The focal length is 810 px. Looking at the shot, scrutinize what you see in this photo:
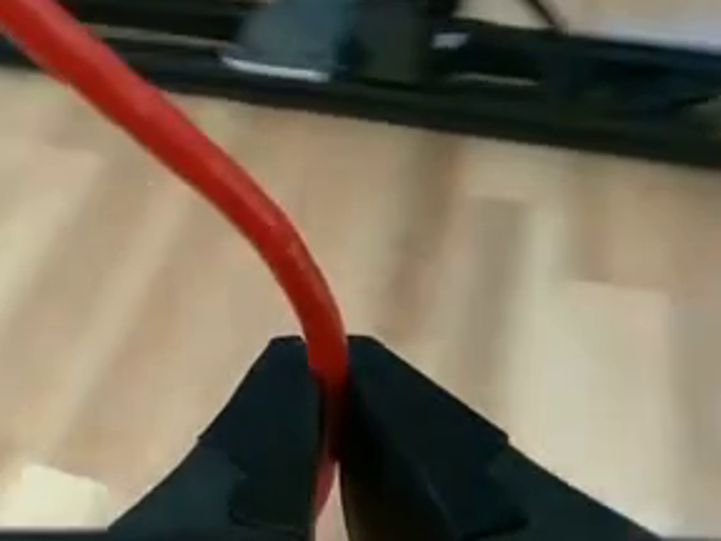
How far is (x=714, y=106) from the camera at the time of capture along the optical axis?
14.72 inches

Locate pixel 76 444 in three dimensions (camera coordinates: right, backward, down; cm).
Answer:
(-10.1, -27.9, 6.2)

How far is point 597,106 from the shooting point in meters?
0.39

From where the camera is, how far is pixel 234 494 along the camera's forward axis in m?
0.06

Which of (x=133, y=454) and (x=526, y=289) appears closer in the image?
(x=133, y=454)

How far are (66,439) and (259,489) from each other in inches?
9.42

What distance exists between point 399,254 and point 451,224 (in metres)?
0.03

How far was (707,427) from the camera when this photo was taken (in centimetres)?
30.1

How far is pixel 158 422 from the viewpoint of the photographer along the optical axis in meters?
0.29

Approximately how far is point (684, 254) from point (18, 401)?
27.4 centimetres

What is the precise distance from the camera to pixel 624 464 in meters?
0.29

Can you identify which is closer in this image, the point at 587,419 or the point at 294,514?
the point at 294,514

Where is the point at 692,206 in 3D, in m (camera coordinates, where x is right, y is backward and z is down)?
(0.142, -0.378, -0.028)

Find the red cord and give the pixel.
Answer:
(83, 81)

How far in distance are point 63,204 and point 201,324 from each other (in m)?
0.10

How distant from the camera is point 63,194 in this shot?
1.204 ft

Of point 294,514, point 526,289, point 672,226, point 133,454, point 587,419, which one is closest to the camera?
point 294,514

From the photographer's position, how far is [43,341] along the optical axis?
309 millimetres
